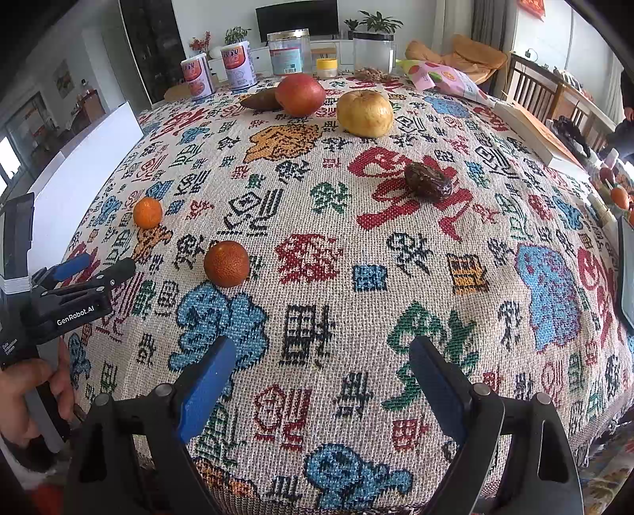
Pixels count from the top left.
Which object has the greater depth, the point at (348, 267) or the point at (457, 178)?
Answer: the point at (457, 178)
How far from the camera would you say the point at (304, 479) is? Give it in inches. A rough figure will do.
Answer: 4 inches
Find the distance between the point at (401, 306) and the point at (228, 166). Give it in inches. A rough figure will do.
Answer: 9 inches
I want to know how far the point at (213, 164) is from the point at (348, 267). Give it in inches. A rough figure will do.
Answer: 8 inches
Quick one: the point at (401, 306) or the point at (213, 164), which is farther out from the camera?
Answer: the point at (213, 164)
